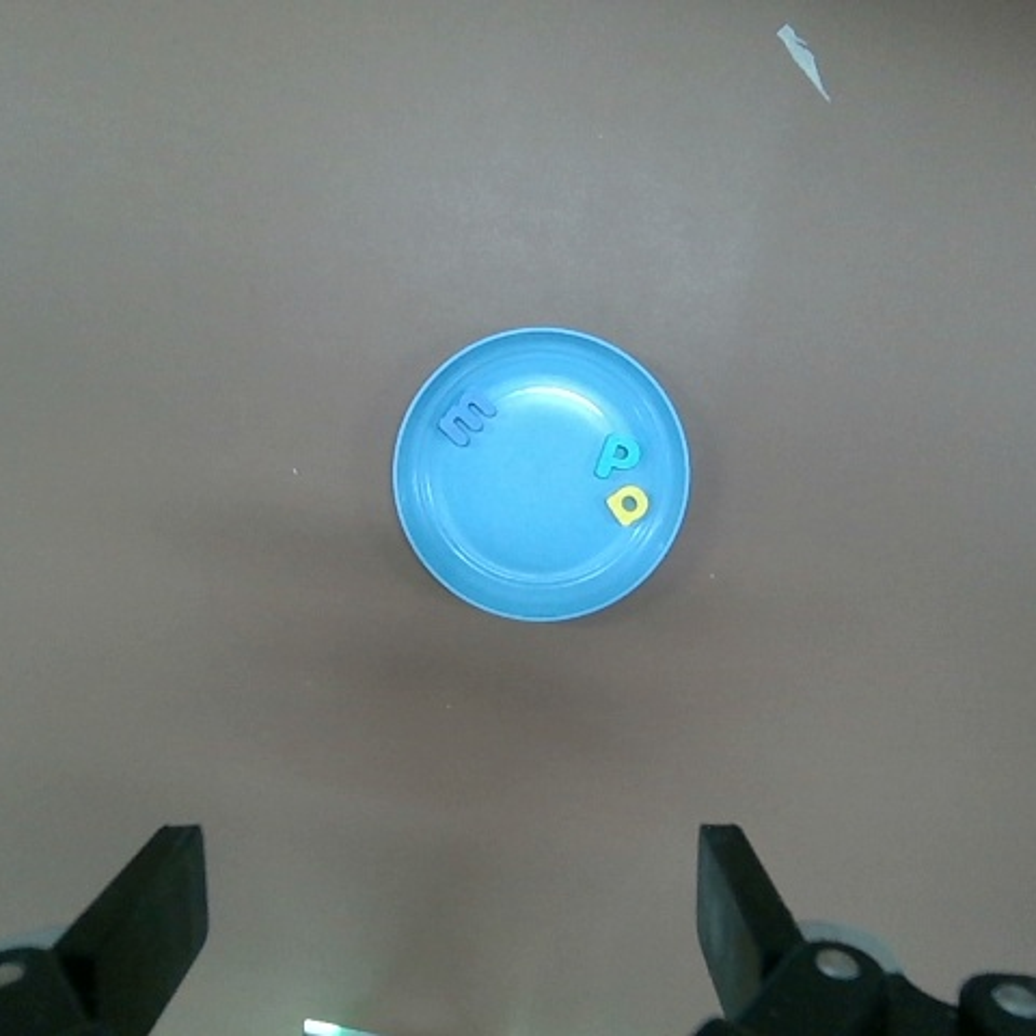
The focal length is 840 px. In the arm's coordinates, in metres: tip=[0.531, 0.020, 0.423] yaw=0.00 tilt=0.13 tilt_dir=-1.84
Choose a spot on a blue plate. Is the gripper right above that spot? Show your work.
Blue plate: pixel (534, 566)
Spot straight below the gripper: (513, 485)
Offset right in the picture ~ 0.013 m
Offset up in the picture ~ -0.058 m
Picture right, in the arm's axes = (cos(yaw), sin(yaw)) = (cos(0.00), sin(0.00)) = (1.000, 0.000)
Picture up, in the arm's axes = (-sin(yaw), cos(yaw)) = (0.000, 1.000)
Move = offset right * picture right + offset up * picture up = 0.013 * (1.000, 0.000) + (-0.058) * (0.000, 1.000) = (0.013, -0.058) m
Target = tip + move = (0.531, 0.020) + (0.013, -0.058) = (0.544, -0.038) m
Length of the move = sqrt(0.013**2 + (-0.058)**2) = 0.059 m
Lined up (within 0.02 m)? 0.059 >= 0.02, so no
